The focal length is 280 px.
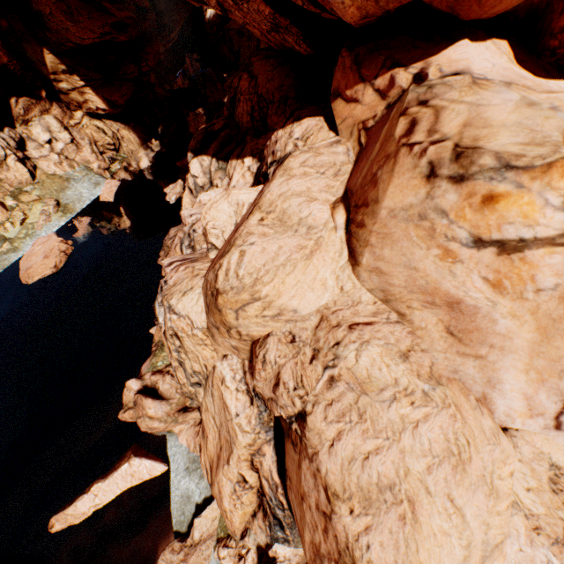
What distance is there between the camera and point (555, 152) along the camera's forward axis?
15.3 feet

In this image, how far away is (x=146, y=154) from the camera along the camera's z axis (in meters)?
32.7

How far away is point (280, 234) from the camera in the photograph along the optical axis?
780cm

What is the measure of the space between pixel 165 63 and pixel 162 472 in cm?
6537

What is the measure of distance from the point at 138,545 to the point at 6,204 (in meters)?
29.6

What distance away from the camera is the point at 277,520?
8.41 m

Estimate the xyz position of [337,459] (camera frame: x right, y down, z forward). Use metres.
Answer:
(0.99, 3.15, 5.01)

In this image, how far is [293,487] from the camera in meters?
6.52

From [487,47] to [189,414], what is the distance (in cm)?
1657

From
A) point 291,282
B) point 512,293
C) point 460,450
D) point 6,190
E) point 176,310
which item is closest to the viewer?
point 460,450

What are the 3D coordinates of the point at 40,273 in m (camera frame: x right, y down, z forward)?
(-18.36, -0.64, 21.41)

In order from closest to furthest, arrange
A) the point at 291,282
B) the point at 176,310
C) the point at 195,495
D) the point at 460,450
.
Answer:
the point at 460,450
the point at 291,282
the point at 176,310
the point at 195,495

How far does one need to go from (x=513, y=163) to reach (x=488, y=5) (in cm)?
539

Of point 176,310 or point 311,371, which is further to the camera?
point 176,310

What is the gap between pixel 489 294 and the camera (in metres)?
5.38

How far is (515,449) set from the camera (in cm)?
552

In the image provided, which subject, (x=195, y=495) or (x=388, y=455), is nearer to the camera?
(x=388, y=455)

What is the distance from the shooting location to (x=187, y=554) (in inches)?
393

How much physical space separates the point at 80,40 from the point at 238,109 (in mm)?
20390

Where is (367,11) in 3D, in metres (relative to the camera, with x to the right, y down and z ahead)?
(2.42, -7.73, 8.04)

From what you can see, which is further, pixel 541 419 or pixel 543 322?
pixel 541 419

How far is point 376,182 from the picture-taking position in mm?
6621

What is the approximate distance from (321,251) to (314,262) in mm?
353
